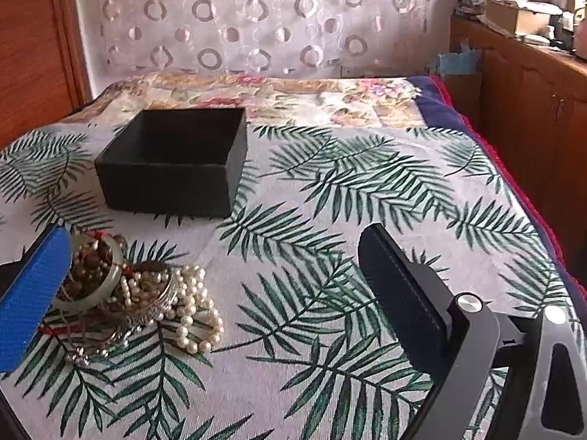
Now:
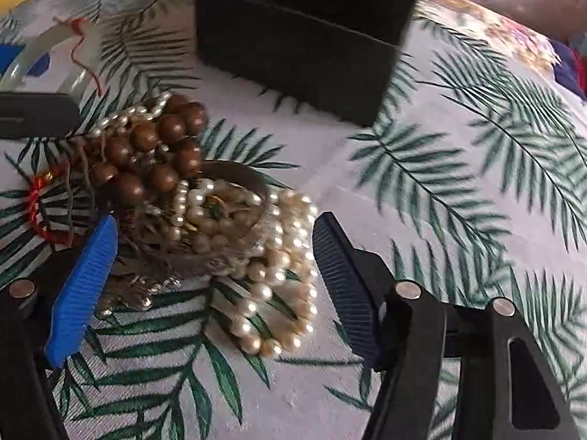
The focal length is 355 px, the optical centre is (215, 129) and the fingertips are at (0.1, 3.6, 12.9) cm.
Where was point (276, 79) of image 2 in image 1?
[161, 207]
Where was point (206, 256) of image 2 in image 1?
[148, 306]
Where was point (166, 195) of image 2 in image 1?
[116, 286]
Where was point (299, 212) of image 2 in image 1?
[193, 274]
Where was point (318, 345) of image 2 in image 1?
[231, 337]
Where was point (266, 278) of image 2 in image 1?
[186, 312]
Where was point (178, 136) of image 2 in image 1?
[111, 255]
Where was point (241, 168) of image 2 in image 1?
[155, 263]
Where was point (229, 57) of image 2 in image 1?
[128, 202]
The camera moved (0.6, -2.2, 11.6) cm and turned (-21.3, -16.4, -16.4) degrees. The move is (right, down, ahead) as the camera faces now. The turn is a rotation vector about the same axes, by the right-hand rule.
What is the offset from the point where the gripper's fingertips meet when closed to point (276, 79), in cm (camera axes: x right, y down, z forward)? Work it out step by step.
Same point in image 1: (161, 207)
Lens distortion: too large to triangulate
Depth ≈ 20.9 cm
Right of the camera = (x − centre x) × depth / focal length = (276 − 215) × 20.9 / 355 = 3.6 cm
Down from the camera = (y − centre y) × depth / focal length = (79 − 129) × 20.9 / 355 = -2.9 cm
Offset = (right, down, depth) − fingertips = (3.6, -2.9, 20.9) − (0.1, 3.6, 12.9) = (3.5, -6.5, 8.0) cm
Between the fingers? no
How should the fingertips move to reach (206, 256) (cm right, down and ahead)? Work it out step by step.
Same point in image 1: (148, 306)
Lens distortion: too large to triangulate
Depth ≈ 12.1 cm
Right of the camera ≈ -0.3 cm
Down from the camera ≈ 4.5 cm
Offset = (right, down, depth) − fingertips = (-0.3, 4.5, 12.1) − (0.1, 3.6, 12.9) = (-0.4, 0.9, -0.8) cm
Between the fingers? yes
